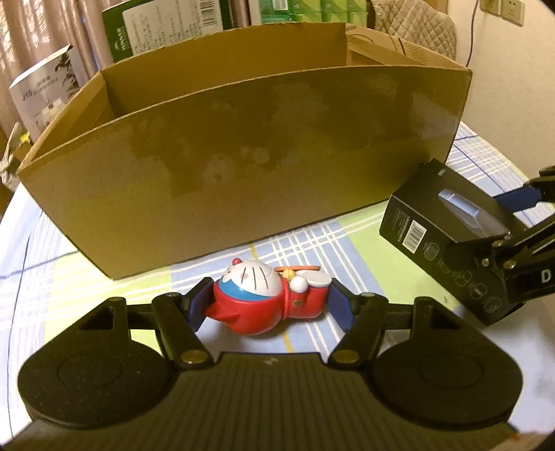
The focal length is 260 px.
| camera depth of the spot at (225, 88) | 10.8 cm |
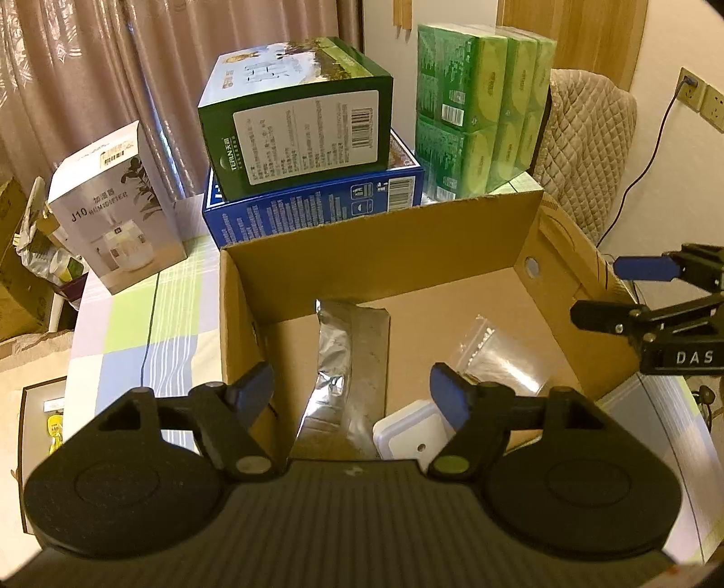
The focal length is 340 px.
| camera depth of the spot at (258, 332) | 35.2 cm |
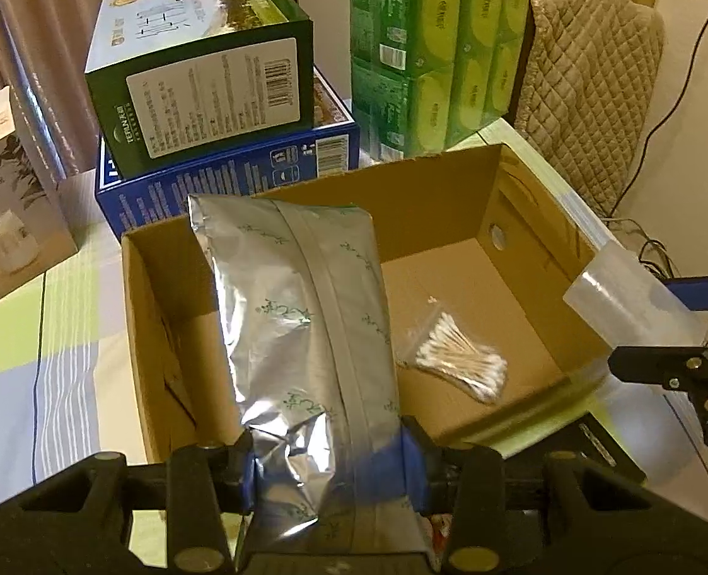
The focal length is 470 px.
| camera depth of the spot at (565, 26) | 61.6 cm |
